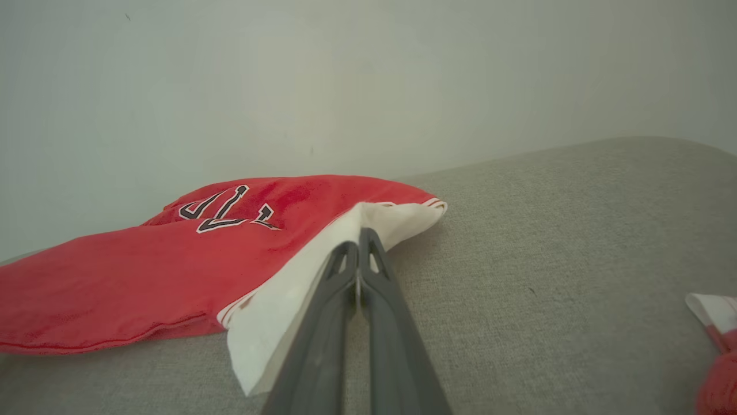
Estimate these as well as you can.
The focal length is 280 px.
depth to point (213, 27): 348 millimeters
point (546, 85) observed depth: 367 millimeters
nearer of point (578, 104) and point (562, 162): point (562, 162)
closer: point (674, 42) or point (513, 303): point (513, 303)
